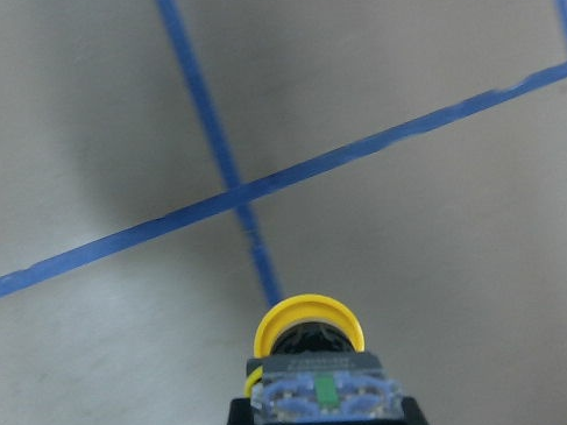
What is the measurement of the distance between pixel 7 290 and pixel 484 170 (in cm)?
29.2

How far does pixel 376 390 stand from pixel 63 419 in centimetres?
22.5

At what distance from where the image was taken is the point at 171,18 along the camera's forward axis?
11.84 inches

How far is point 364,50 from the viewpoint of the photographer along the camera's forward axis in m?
0.33

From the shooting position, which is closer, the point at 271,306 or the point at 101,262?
the point at 101,262

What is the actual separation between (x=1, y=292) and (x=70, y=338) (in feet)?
0.14

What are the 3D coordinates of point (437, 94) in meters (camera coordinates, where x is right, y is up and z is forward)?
(0.095, 0.073, 0.339)

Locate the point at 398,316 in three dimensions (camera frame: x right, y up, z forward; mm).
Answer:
(73, -65, 339)

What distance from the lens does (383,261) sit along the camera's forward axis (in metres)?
0.34

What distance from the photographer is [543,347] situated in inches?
14.35

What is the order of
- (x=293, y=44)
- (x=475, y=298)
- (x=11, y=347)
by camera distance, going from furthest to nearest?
1. (x=475, y=298)
2. (x=293, y=44)
3. (x=11, y=347)

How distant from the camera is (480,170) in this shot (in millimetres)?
348

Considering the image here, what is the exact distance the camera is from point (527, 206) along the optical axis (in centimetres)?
35.7

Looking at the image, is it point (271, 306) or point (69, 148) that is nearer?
point (69, 148)

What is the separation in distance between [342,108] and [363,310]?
124mm

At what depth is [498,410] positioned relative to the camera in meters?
0.36

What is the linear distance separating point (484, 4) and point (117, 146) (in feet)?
0.79

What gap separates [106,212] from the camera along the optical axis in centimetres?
29.6

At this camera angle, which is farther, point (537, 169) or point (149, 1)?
point (537, 169)

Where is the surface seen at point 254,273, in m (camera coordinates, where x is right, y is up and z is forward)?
(-0.017, -0.036, 0.316)

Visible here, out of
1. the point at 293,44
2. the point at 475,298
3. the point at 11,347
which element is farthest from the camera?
the point at 475,298

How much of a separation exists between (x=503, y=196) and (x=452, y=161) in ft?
0.14

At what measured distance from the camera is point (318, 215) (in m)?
0.32
